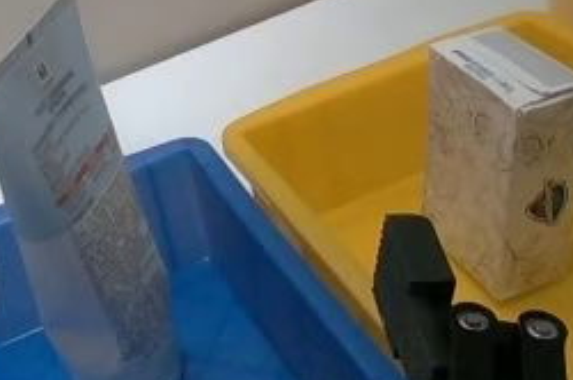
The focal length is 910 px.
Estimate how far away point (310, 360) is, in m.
0.347
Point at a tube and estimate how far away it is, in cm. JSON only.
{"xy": [79, 211], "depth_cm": 30.9}
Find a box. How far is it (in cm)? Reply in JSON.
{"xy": [509, 161], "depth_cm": 35.0}
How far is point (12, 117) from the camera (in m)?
0.263
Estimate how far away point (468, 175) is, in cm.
38.0
